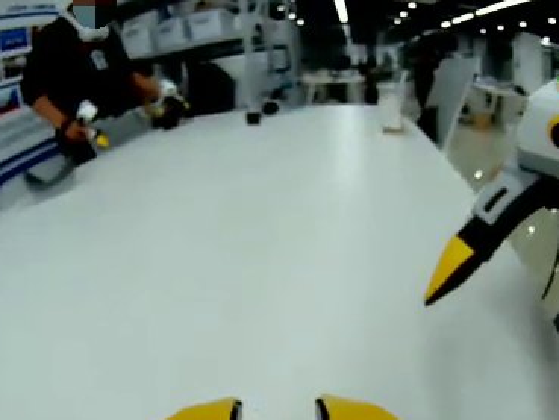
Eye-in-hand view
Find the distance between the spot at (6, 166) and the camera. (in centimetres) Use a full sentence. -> The depth of the spot at (6, 166) is 153.9cm.
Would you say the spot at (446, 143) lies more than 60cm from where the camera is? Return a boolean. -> true
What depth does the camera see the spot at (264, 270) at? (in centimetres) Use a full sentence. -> In camera coordinates, the spot at (264, 270) has a depth of 33.5cm.
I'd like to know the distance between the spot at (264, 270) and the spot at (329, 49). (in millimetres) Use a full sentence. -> The estimated distance from the spot at (329, 49) to the spot at (264, 270) is 5929mm.
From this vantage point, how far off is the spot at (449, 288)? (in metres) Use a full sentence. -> The distance from the camera to the spot at (449, 288) is 0.186m.
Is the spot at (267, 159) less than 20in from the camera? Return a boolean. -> false
